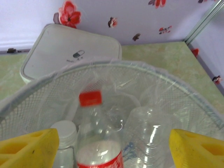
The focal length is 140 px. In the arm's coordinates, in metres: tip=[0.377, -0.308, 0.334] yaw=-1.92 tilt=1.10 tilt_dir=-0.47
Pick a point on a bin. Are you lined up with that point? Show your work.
Bin: at (38, 105)
Going straight down, the gripper lands at: (88, 157)
Offset right in the image: about -0.069 m
Offset up in the image: about 0.031 m
Image right, in the arm's axes = (cos(yaw), sin(yaw)) = (cos(-1.92), sin(-1.92)) = (-0.342, -0.940)
Image up, in the arm's axes = (-sin(yaw), cos(yaw)) = (0.940, -0.342)
Move = offset right * image right + offset up * image up = -0.069 * (-0.342, -0.940) + 0.031 * (0.940, -0.342) = (0.053, 0.054) m
Goal = tip + move = (0.377, -0.308) + (0.053, 0.054) = (0.430, -0.254) m
Distance to move = sqrt(0.053^2 + 0.054^2) = 0.076 m
Lined up (within 0.02 m)? 0.076 >= 0.02, so no
